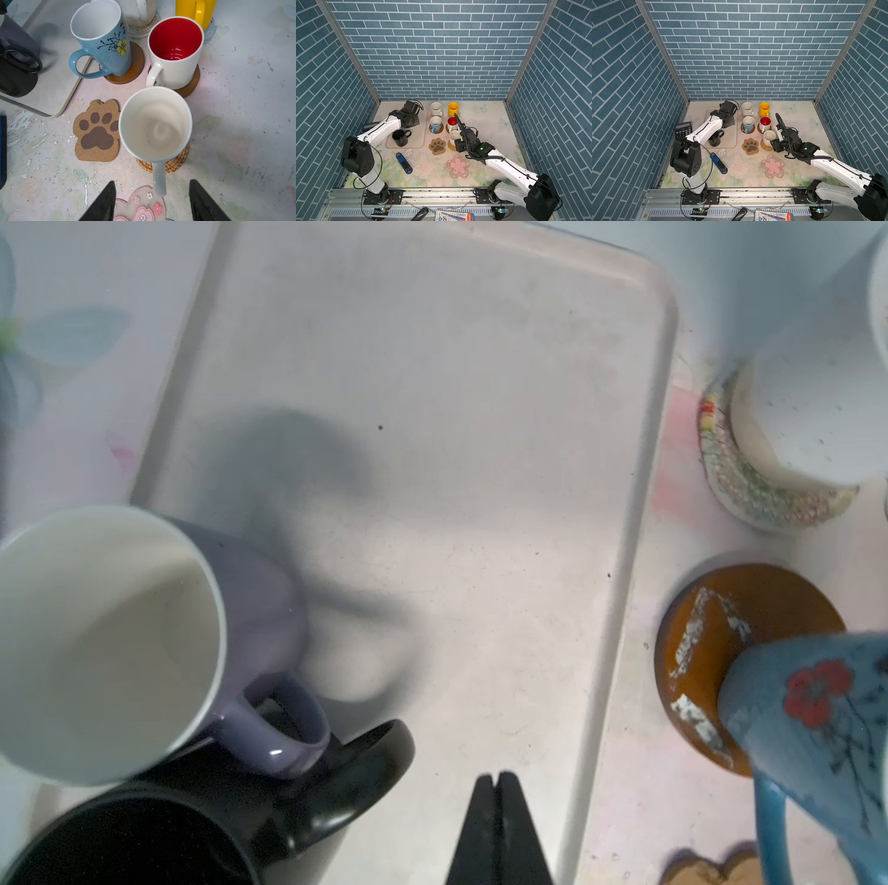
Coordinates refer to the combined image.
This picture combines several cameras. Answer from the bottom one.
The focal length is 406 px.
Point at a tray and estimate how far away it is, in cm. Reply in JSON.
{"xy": [431, 348], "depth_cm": 24.1}
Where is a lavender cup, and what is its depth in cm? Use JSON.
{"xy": [86, 643], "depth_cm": 16.9}
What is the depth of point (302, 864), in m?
0.146
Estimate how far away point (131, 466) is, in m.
0.227
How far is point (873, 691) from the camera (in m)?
0.129
